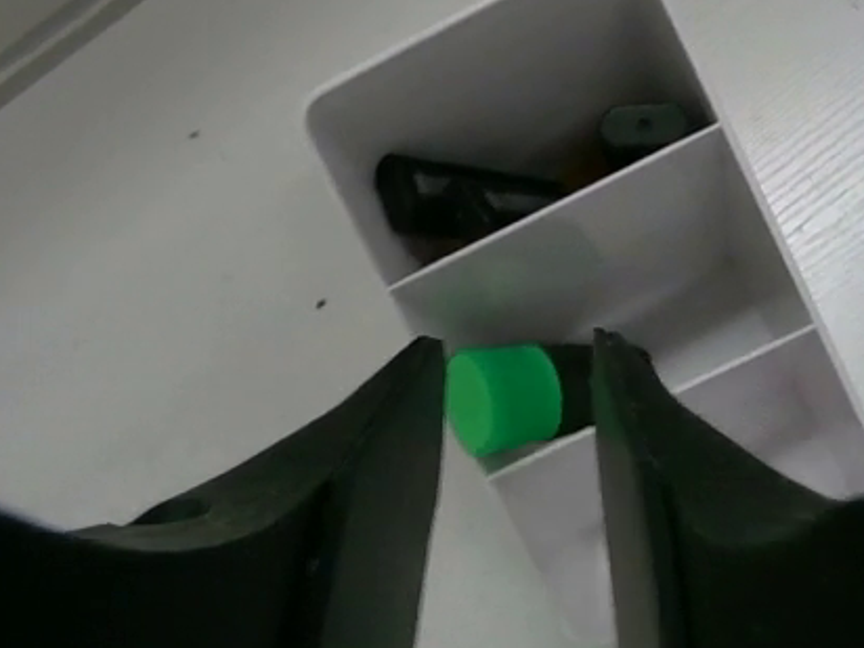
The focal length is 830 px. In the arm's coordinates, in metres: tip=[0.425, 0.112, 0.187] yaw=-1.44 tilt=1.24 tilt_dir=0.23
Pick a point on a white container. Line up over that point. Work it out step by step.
White container: pixel (665, 254)
Spot straight below the gripper: (657, 450)
Offset right in the image ≈ 0.013 m
Offset up in the image ≈ 0.056 m
Image right, in the arm's axes = (cos(yaw), sin(yaw)) = (cos(-1.44), sin(-1.44)) = (0.130, -0.991)
Image up, in the arm's axes = (-sin(yaw), cos(yaw)) = (0.991, 0.130)
Move = offset right × image right + offset up × image up = 0.013 × (0.130, -0.991) + 0.056 × (0.991, 0.130) = (0.057, -0.006) m
Goal = tip + move = (0.425, 0.112) + (0.057, -0.006) = (0.482, 0.106) m
Length of the move = √(0.057² + (-0.006)²) = 0.057 m
Lined up already (within 0.02 m)? 0.057 ≥ 0.02, so no
